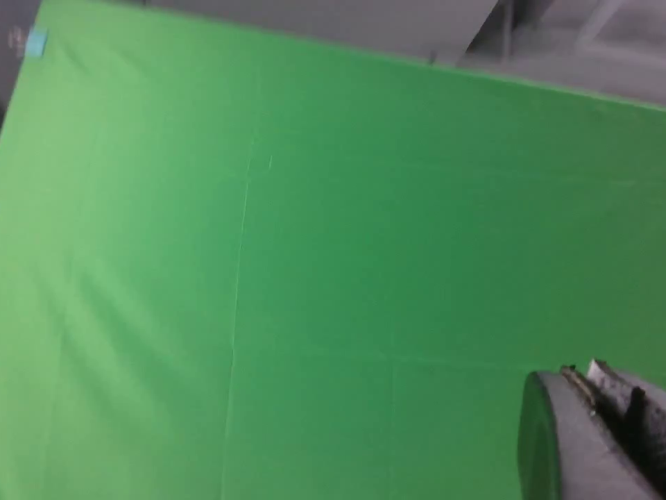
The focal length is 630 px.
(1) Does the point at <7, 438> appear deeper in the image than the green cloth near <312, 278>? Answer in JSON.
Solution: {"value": false}
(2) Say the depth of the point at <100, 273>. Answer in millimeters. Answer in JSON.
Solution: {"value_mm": 740}
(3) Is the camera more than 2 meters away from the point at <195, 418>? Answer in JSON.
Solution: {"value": false}
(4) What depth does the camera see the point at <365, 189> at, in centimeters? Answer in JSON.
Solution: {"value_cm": 82.0}
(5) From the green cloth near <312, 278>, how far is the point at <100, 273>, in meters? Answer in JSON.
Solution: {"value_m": 0.249}
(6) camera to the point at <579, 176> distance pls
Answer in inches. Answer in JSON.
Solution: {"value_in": 34.4}
